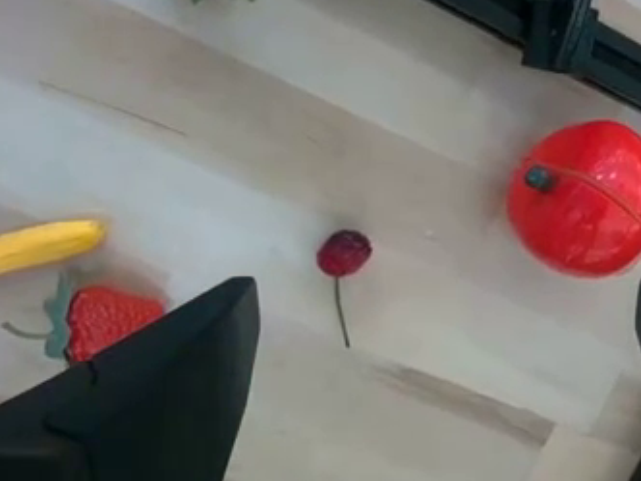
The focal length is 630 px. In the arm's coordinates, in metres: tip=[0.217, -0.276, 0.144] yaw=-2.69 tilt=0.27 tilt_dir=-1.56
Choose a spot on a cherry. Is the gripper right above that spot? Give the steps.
Cherry: pixel (344, 254)
Spot straight below the gripper: (387, 199)
Gap right in the image ≈ -0.018 m
Gap up in the image ≈ -0.018 m
Image right, in the arm's axes = (cos(yaw), sin(yaw)) = (cos(-2.69), sin(-2.69)) = (-0.900, -0.436)
Image up, in the arm's axes = (-sin(yaw), cos(yaw)) = (0.436, -0.900)
Move = gap right × image right + gap up × image up = -0.018 × (-0.900, -0.436) + (-0.018) × (0.436, -0.900) = (0.008, 0.024) m
Goal = tip + move = (0.217, -0.276) + (0.008, 0.024) = (0.225, -0.252) m
Distance to move = √(0.008² + 0.024²) = 0.025 m
Lined up (within 0.02 m)? 0.025 ≥ 0.02, so no
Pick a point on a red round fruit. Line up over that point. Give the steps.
Red round fruit: pixel (585, 198)
Spot straight below the gripper: (387, 199)
Gap right in the image ≈ 0.066 m
Gap up in the image ≈ 0.006 m
Image right, in the arm's axes = (cos(yaw), sin(yaw)) = (cos(-2.69), sin(-2.69)) = (-0.900, -0.436)
Image up, in the arm's axes = (-sin(yaw), cos(yaw)) = (0.436, -0.900)
Move = gap right × image right + gap up × image up = 0.066 × (-0.900, -0.436) + 0.006 × (0.436, -0.900) = (-0.057, -0.034) m
Goal = tip + move = (0.217, -0.276) + (-0.057, -0.034) = (0.160, -0.310) m
Distance to move = √((-0.057)² + (-0.034)²) = 0.066 m
Lined up to begin with (within 0.02 m)? 0.066 ≥ 0.02, so no
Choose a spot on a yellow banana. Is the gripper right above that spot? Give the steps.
Yellow banana: pixel (12, 254)
Spot straight below the gripper: (387, 199)
Gap right in the image ≈ -0.140 m
Gap up in the image ≈ -0.018 m
Image right, in the arm's axes = (cos(yaw), sin(yaw)) = (cos(-2.69), sin(-2.69)) = (-0.900, -0.436)
Image up, in the arm's axes = (-sin(yaw), cos(yaw)) = (0.436, -0.900)
Move = gap right × image right + gap up × image up = -0.140 × (-0.900, -0.436) + (-0.018) × (0.436, -0.900) = (0.118, 0.077) m
Goal = tip + move = (0.217, -0.276) + (0.118, 0.077) = (0.335, -0.199) m
Distance to move = √(0.118² + 0.077²) = 0.141 m
Lined up (within 0.02 m)? 0.141 ≥ 0.02, so no
